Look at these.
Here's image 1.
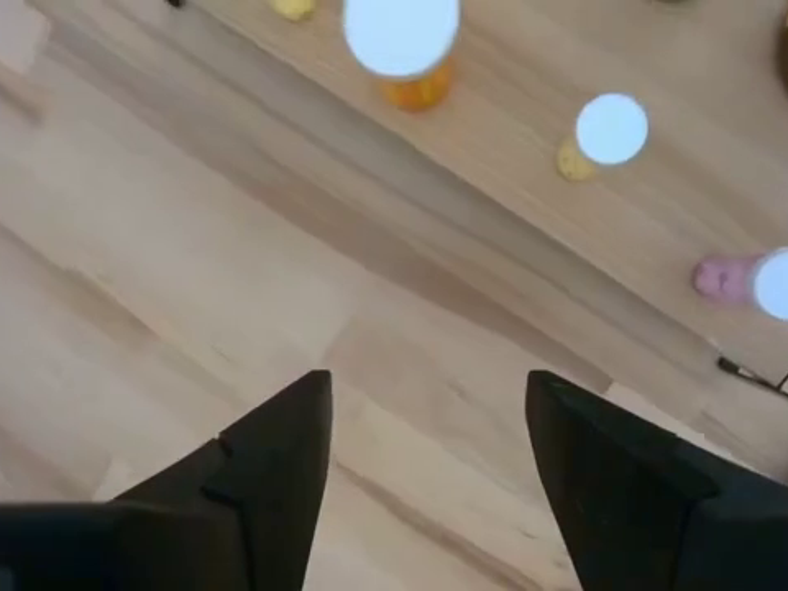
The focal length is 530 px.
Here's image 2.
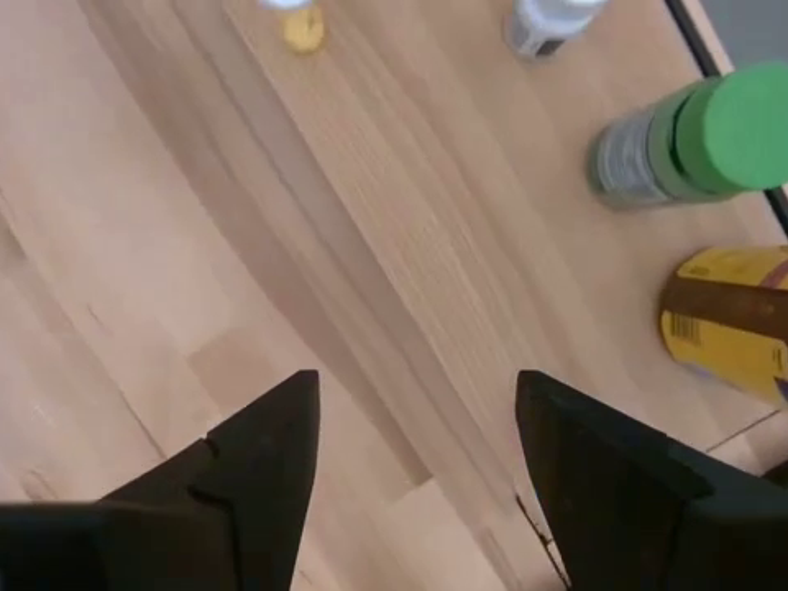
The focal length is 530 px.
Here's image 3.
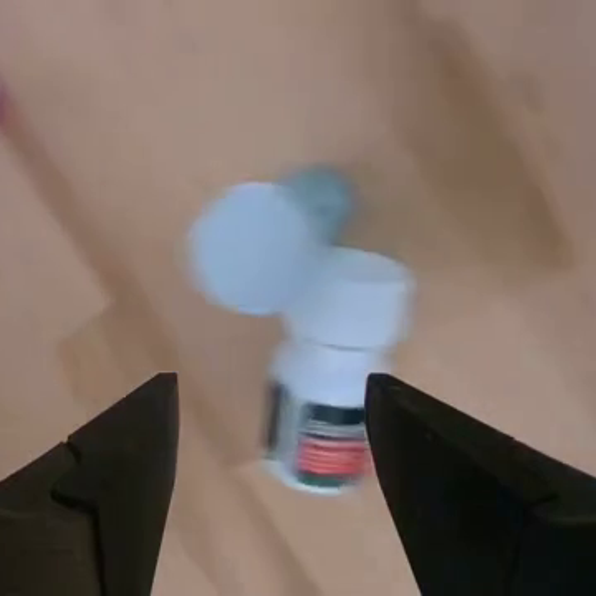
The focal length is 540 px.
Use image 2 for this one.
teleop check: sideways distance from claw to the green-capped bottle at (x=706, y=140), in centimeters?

right 11 cm

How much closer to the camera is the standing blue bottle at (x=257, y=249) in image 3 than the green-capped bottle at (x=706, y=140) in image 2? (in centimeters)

8 cm

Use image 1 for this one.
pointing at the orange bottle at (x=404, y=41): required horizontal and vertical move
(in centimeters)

left 0 cm, up 8 cm

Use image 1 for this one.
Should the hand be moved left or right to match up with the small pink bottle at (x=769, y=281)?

right

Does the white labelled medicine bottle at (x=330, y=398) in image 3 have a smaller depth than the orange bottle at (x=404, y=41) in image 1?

yes

